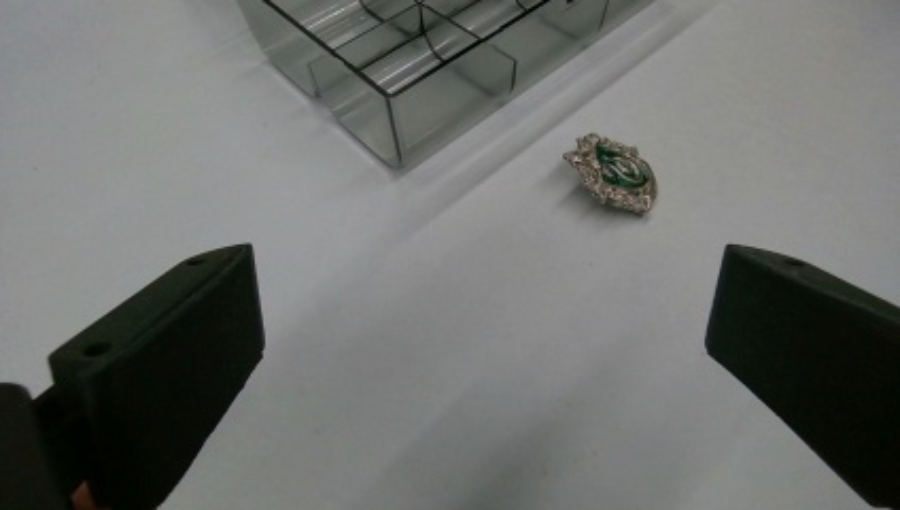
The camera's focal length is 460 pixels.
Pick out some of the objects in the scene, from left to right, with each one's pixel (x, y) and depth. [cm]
- clear plastic organizer tray: [406, 77]; 21.4 cm
- silver green jeweled ring: [614, 173]; 17.2 cm

